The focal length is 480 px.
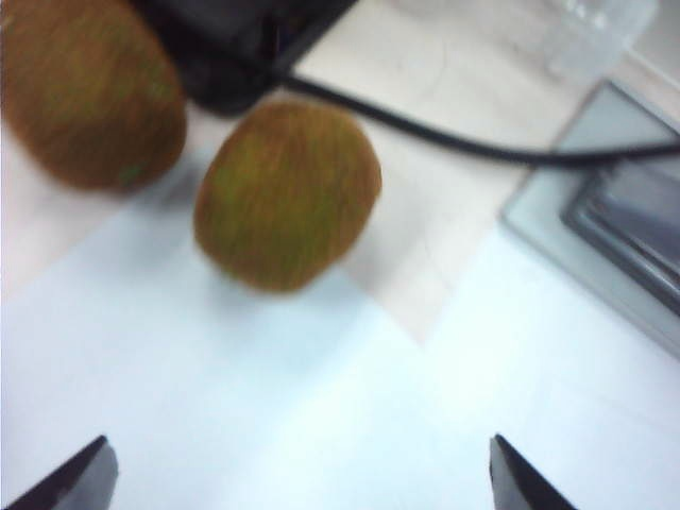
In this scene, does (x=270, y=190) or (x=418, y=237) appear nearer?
(x=270, y=190)

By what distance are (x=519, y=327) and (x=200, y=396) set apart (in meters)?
0.128

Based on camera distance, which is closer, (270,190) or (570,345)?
(270,190)

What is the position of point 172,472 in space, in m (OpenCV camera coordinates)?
(-0.063, 0.079, 0.175)

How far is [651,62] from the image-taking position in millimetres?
226

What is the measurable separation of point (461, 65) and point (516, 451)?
16.5 cm

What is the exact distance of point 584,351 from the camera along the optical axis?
199mm

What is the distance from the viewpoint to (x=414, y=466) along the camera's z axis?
7.25 inches

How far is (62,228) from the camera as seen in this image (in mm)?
186

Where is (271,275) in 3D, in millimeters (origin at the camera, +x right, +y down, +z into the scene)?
(-24, 7, 157)

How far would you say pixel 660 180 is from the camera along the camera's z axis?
0.592 ft

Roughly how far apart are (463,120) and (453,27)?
0.149 ft

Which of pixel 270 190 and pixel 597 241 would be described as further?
pixel 597 241

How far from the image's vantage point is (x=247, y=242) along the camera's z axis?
15.2 cm

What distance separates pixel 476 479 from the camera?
0.186 meters

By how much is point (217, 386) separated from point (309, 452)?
42 mm

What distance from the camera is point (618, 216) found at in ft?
0.602
